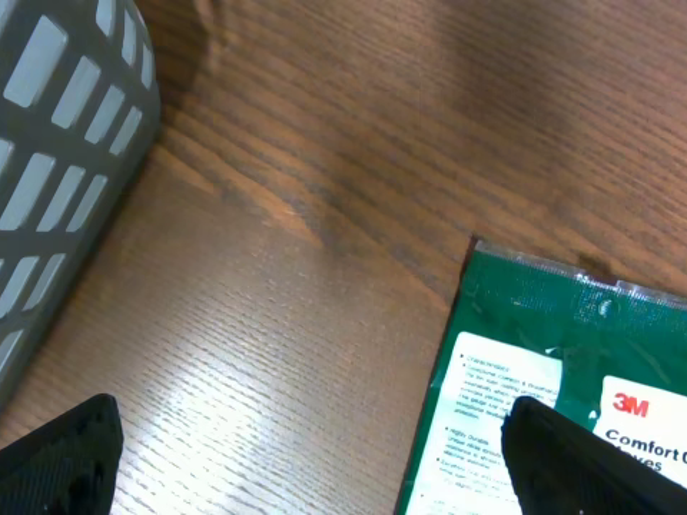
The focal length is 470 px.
Query: Camera distance of the spot at pixel x=614, y=354? I need it in centimetres. Format: JSON
Result: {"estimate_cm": 22.3}
Query: Give the 3D distance separating the spot at pixel x=82, y=384 and the spot at pixel x=614, y=354. I need it in centimetres. Format: JSON
Result: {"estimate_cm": 26.0}
Query: Can you tell how far the spot at pixel x=410, y=455 is from the camera? I need it in centimetres. Format: JSON
Result: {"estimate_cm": 23.1}
Query: What's the camera's distance to the spot at pixel x=673, y=352? I need it in centimetres. Format: JSON
Result: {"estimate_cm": 22.4}
Query: How far would I have to move to get from the spot at pixel x=410, y=455 to the spot at pixel x=673, y=352 in a straight line? I need it in centimetres. Format: JSON
Result: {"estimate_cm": 13.1}
Query: distance from camera to the spot at pixel x=149, y=168? I need it in centimetres. Format: JSON
Result: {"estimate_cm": 23.3}
Query: How far is the spot at pixel x=286, y=368 located from the spot at pixel x=149, y=168? I need it in centimetres. Format: JSON
Result: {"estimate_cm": 12.5}
